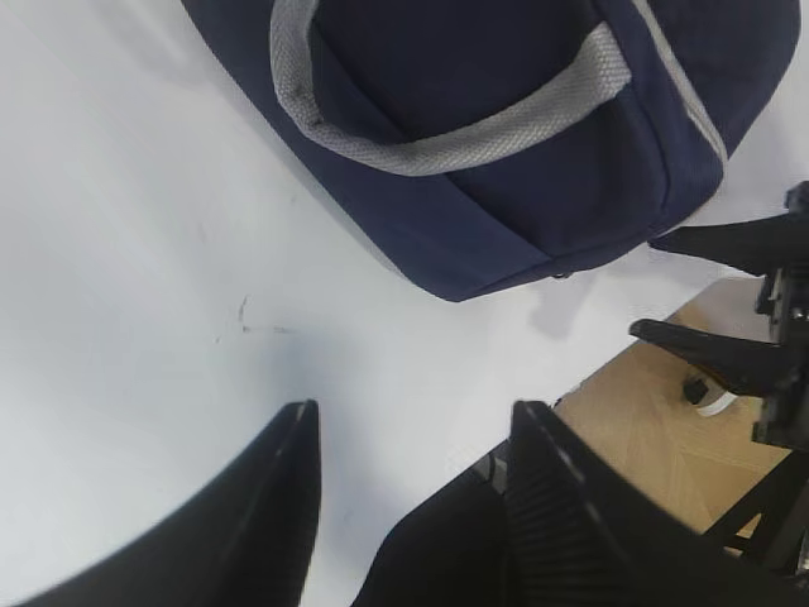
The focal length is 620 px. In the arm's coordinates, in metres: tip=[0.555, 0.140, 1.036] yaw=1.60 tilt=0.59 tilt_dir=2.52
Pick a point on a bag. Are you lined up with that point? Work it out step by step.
Bag: pixel (507, 142)
Going straight down, the gripper lands at: (241, 372)
Offset right in the image ~ 0.066 m
Offset up in the image ~ 0.091 m
Image right, in the arm's axes = (cos(yaw), sin(yaw)) = (cos(1.60), sin(1.60)) = (-0.029, 1.000)
Image up, in the arm's axes = (-sin(yaw), cos(yaw)) = (-1.000, -0.029)
Move = offset right * image right + offset up * image up = 0.066 * (-0.029, 1.000) + 0.091 * (-1.000, -0.029) = (-0.093, 0.063) m
Target = tip + move = (0.555, 0.140) + (-0.093, 0.063) = (0.462, 0.203) m
Length of the move = sqrt((-0.093)**2 + 0.063**2) = 0.112 m
Lined up (within 0.02 m)? 0.112 >= 0.02, so no
